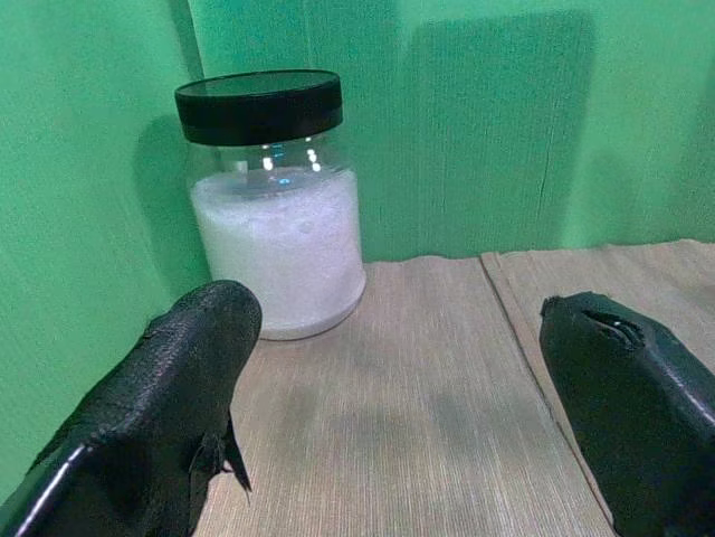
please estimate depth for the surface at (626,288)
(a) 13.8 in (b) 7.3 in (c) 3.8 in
(a) 13.8 in
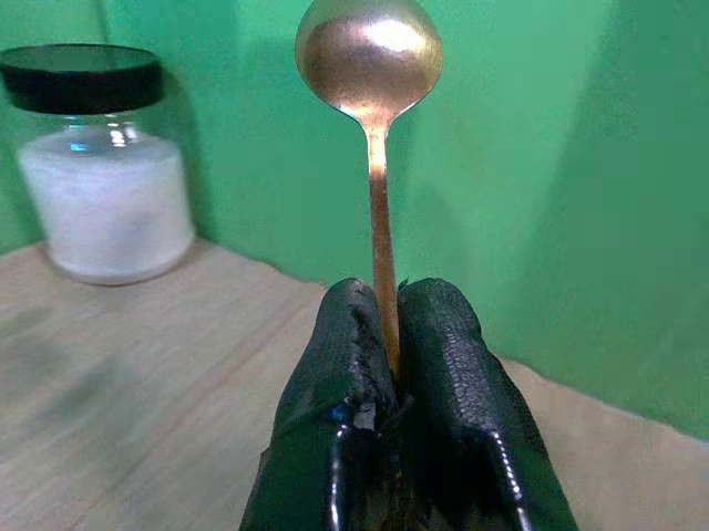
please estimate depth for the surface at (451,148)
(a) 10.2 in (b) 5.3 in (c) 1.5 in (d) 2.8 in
(a) 10.2 in
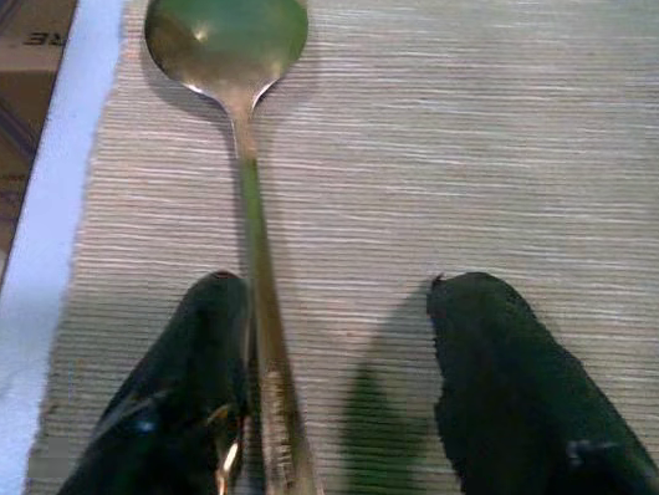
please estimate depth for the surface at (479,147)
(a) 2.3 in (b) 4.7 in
(b) 4.7 in
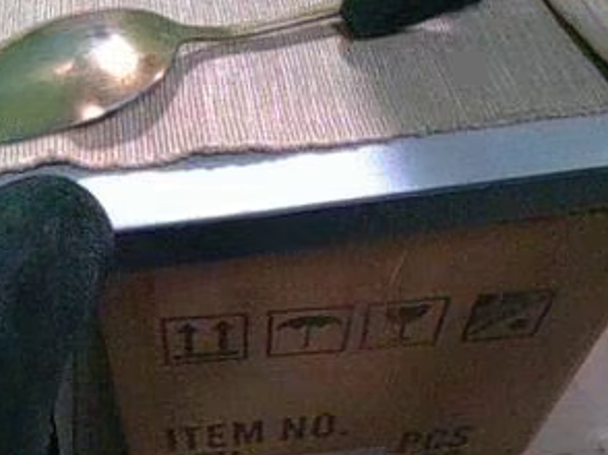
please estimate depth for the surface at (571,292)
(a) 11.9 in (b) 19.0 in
(b) 19.0 in
